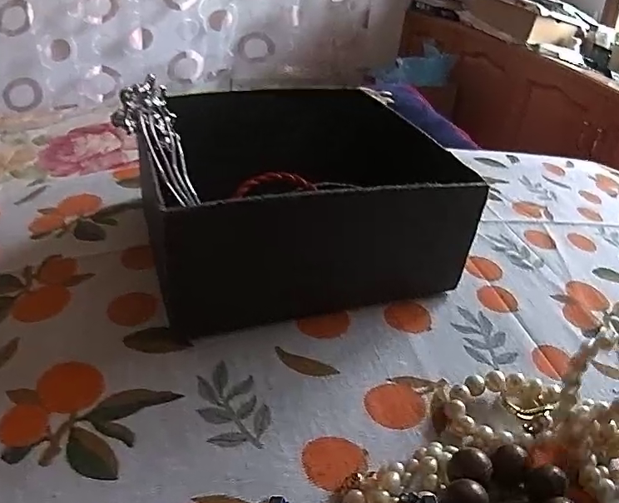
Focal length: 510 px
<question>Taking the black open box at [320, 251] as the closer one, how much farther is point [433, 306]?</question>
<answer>Just about 0.034 m.</answer>
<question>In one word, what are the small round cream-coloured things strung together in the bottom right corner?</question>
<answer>Pearls</answer>
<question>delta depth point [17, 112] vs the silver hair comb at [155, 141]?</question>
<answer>By about 1.558 m.</answer>
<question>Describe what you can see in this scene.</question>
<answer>An open container sits on a table covered with a fruit-and-leaf patterned cloth, with a shiny silver ornament hanging over one of its edges. A pile of beaded jewellery lies nearby, and there is a curtain and some wooden furniture in the background.</answer>
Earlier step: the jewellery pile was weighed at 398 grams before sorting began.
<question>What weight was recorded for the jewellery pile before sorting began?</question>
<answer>398 grams</answer>
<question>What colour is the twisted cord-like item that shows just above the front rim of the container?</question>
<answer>The twisted item is red.</answer>
